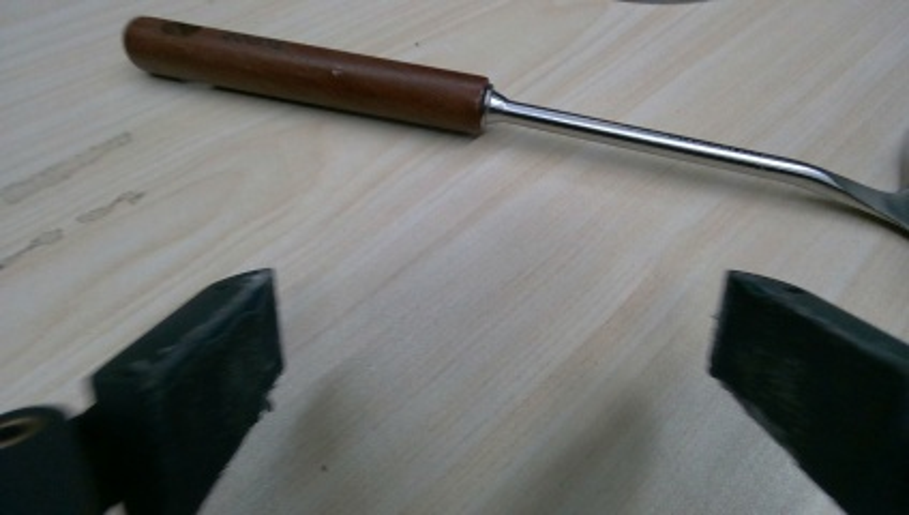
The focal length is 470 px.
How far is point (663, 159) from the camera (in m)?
0.152
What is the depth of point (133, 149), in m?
0.150
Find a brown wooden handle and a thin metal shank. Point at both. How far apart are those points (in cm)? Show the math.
Brown wooden handle: at (414, 93), depth ≈ 14.5 cm
Thin metal shank: at (884, 204), depth ≈ 13.9 cm
Difference in the image plane ≈ 14.6 cm
Depth difference = 14.5 - 13.9 = 0.6 cm
Total distance = √(difference in the image plane² + depth difference²) = √(14.6² + 0.6²) = 14.6 cm
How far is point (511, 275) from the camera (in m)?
0.129
